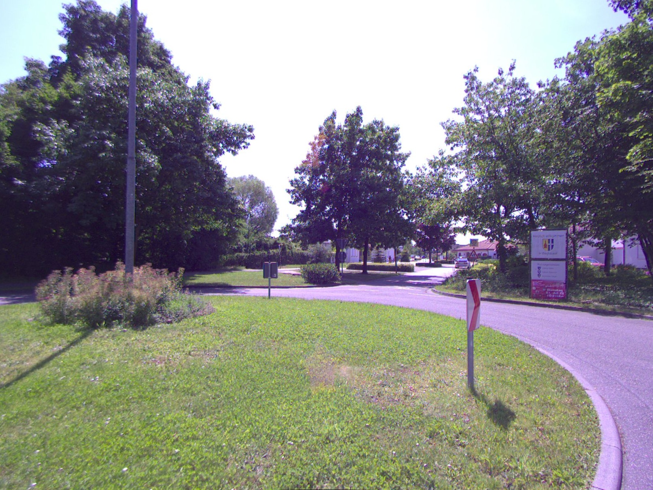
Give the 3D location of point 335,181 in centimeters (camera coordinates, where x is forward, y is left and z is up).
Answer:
(3035, -67, 456)

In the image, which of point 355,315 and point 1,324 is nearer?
point 1,324

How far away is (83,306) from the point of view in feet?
19.2

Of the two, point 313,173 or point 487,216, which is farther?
point 313,173

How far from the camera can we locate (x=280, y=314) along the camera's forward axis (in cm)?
722

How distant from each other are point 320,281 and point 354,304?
39.3 ft

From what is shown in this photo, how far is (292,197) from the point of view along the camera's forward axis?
36276 millimetres

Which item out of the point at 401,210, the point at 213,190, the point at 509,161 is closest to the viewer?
the point at 213,190

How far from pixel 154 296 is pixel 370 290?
1079 cm

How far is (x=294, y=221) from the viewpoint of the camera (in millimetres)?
34288

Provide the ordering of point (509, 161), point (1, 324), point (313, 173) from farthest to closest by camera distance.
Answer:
point (313, 173) > point (509, 161) > point (1, 324)

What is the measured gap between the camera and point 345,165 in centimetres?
3475

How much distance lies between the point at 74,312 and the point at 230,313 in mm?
2307

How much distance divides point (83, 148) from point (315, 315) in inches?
526

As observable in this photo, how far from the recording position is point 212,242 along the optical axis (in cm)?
3288

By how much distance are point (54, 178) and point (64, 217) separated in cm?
595

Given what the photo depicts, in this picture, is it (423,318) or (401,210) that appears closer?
(423,318)

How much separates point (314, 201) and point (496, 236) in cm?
1659

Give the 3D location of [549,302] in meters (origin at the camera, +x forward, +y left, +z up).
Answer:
(13.72, -7.65, -1.89)

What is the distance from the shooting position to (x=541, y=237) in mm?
15281

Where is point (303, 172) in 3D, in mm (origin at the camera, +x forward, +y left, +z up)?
(35886, 2107, 6215)

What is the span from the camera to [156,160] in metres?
17.0

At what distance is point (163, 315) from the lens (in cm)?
661
